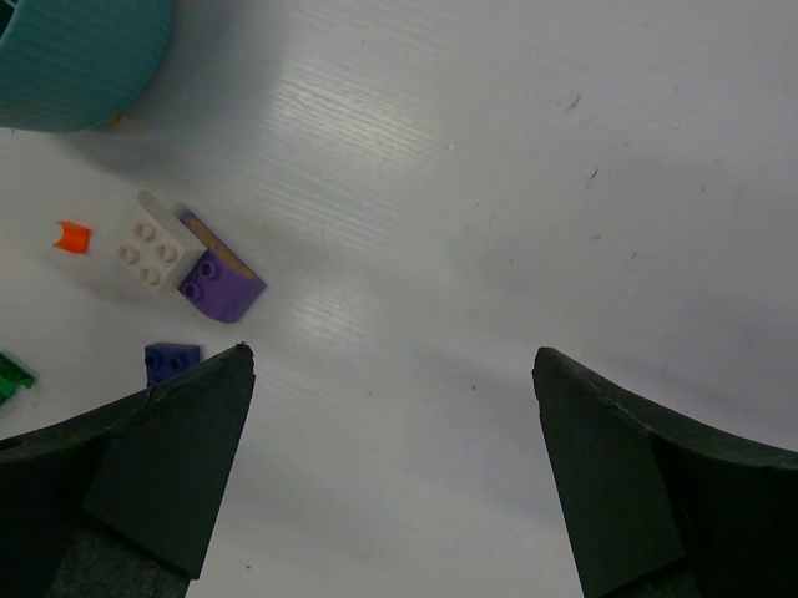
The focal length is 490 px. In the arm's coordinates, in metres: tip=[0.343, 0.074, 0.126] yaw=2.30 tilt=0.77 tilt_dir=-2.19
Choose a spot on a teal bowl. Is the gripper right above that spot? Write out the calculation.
Teal bowl: at (79, 59)
Going straight down, the gripper lands at: (447, 303)
Gap right in the image: about -0.154 m
Gap up in the image: about 0.115 m
Image right, in the arm's axes = (cos(yaw), sin(yaw)) = (cos(2.30), sin(2.30)) = (-0.666, 0.746)
Image up, in the arm's axes = (-sin(yaw), cos(yaw)) = (-0.746, -0.666)
Move = gap right * image right + gap up * image up = -0.154 * (-0.666, 0.746) + 0.115 * (-0.746, -0.666) = (0.017, -0.191) m
Target = tip + move = (0.343, 0.074) + (0.017, -0.191) = (0.360, -0.117) m
Distance to move = sqrt(0.017^2 + (-0.191)^2) = 0.192 m
Lined up (within 0.02 m)? 0.192 >= 0.02, so no
